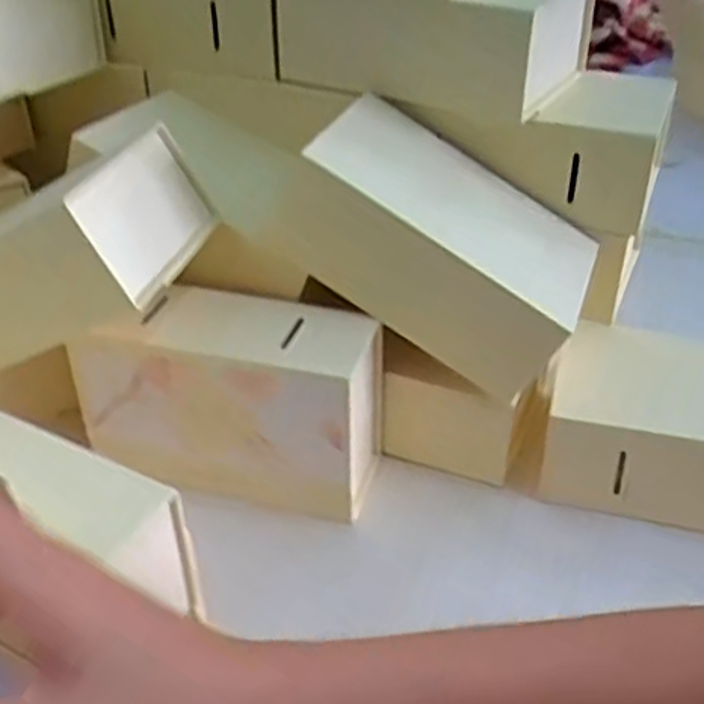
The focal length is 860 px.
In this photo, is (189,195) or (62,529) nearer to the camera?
(62,529)

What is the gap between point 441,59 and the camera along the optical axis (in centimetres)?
44.8

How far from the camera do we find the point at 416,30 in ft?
1.48

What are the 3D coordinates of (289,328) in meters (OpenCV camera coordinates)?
(-0.033, -0.012, 0.446)

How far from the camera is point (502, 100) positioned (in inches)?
17.64

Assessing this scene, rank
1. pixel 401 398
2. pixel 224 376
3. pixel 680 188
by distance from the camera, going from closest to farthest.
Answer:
pixel 224 376 → pixel 401 398 → pixel 680 188

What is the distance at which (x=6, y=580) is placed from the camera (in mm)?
231

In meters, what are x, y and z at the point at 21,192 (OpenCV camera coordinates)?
(-0.210, -0.101, 0.545)

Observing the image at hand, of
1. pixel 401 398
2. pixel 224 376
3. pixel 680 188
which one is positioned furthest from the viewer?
pixel 680 188

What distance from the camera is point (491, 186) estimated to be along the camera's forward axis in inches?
18.59

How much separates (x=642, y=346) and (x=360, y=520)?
0.20 m

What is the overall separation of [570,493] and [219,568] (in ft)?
0.63

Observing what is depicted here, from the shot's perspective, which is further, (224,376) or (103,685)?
(224,376)

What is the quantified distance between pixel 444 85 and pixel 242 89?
0.14 metres

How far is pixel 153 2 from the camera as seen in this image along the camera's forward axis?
0.54 metres

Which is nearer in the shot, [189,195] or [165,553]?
[165,553]

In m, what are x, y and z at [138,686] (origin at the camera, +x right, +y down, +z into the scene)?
(-0.057, 0.090, 0.232)

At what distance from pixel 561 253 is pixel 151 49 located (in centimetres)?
29.0

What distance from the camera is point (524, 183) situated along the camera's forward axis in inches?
18.60

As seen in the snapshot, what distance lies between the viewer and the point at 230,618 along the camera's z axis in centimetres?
43.5

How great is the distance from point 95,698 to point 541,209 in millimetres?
347

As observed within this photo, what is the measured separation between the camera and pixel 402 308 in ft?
1.43
